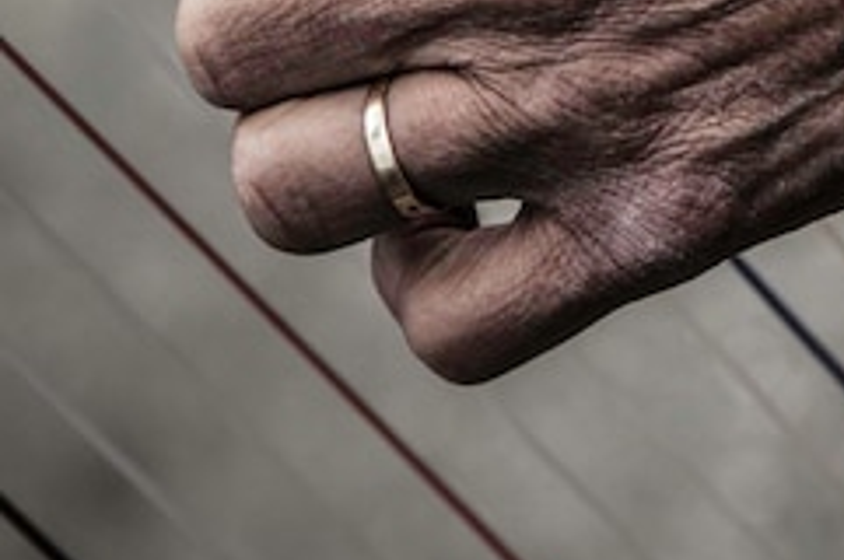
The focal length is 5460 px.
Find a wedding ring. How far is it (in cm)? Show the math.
Location: (386, 159)
Opposite edges: (369, 92), (411, 218)
Span in pixels = √((411 - 369)² + (218 - 92)²) = 133 px
Actual span ≈ 1.9 cm
Depth = focal length · actual span / span in pixels = 5460 · 1.9 / 133 = 78.0 cm
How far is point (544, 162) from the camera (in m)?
0.779
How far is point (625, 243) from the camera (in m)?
0.780
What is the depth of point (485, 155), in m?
0.776
